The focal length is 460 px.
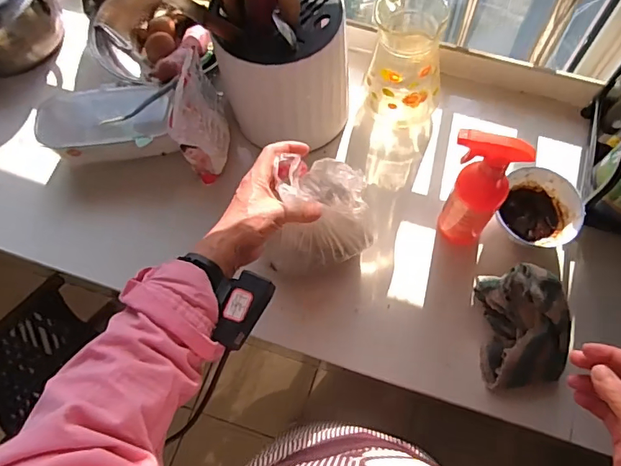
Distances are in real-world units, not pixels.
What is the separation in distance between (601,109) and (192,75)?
0.644 metres

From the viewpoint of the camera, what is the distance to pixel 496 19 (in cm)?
121.6

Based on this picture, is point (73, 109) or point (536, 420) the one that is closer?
point (536, 420)

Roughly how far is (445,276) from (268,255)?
0.868 ft

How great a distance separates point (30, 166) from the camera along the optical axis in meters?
0.847

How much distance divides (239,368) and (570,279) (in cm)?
98.8

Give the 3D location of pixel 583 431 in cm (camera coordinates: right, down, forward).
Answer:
(36.3, 26.4, 59.0)

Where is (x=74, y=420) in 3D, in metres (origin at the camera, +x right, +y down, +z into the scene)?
(-0.152, 0.121, 0.315)

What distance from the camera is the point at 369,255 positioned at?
2.300 ft

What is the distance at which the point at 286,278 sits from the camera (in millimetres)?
668

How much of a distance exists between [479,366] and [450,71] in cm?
51.0

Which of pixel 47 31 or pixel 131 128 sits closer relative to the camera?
pixel 131 128

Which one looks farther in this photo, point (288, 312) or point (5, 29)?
point (5, 29)

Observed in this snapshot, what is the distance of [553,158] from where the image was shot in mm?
756

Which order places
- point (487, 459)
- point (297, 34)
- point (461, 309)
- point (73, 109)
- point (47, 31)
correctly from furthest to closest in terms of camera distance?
point (487, 459) → point (47, 31) → point (73, 109) → point (461, 309) → point (297, 34)

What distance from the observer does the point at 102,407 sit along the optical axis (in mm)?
328

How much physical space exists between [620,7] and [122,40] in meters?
0.866

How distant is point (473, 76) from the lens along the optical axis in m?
0.806

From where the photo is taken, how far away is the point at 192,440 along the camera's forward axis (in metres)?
1.339

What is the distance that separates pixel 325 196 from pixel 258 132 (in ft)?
1.213

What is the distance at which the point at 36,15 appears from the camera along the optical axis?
0.837m

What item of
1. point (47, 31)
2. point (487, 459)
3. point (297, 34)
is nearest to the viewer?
point (297, 34)

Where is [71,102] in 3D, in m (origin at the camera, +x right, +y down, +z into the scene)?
(-0.364, -0.200, 0.745)
